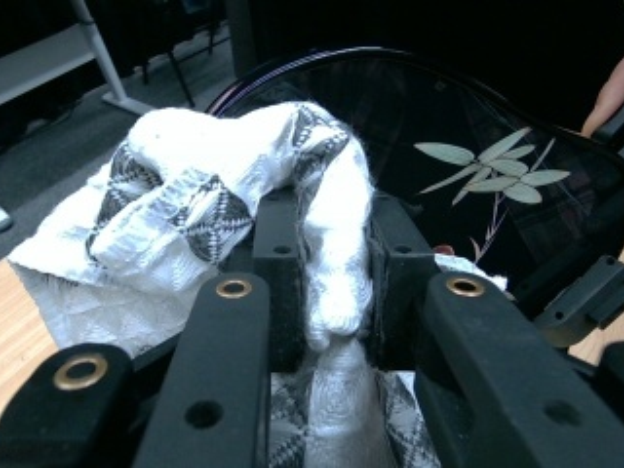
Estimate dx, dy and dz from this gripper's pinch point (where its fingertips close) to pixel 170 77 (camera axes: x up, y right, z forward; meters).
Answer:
(0.800, -0.725, 2.027)

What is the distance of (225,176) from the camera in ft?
0.30

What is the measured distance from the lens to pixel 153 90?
205.3 cm

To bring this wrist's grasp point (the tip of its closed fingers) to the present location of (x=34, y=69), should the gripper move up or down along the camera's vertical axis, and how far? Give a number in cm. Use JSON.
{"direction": "up", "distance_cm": 66.9}

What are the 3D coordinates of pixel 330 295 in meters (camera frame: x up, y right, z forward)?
(-0.012, 0.004, 0.084)

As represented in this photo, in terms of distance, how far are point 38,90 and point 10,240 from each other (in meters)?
0.85

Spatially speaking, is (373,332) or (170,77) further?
(170,77)

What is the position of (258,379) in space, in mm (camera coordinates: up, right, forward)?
(-19, -7, 54)

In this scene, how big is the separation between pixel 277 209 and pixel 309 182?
12mm

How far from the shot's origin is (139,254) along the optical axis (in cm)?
8.9

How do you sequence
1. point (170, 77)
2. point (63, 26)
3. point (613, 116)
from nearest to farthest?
point (613, 116), point (63, 26), point (170, 77)

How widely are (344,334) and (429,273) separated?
0.02 meters

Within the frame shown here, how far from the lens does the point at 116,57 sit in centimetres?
201.8

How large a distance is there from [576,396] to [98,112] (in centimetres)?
229.6

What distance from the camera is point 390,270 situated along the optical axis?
0.08 metres

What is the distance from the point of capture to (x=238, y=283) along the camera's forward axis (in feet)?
0.24

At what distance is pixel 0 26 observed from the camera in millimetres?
1603

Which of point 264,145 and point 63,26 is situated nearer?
point 264,145

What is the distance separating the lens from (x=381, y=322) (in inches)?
3.28

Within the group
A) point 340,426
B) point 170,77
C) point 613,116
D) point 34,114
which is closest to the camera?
point 340,426

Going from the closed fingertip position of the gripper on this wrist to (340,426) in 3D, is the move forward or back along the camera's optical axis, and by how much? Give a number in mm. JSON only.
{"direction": "back", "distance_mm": 28}

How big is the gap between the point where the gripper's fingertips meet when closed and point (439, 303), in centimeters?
4.6

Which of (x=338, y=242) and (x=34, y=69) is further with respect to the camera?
(x=34, y=69)

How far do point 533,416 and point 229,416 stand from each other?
0.04 metres

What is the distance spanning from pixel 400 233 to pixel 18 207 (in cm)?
184.7

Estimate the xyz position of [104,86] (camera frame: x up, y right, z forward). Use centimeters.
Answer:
(76.3, -107.5, 213.7)

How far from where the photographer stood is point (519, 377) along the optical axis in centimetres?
5.4
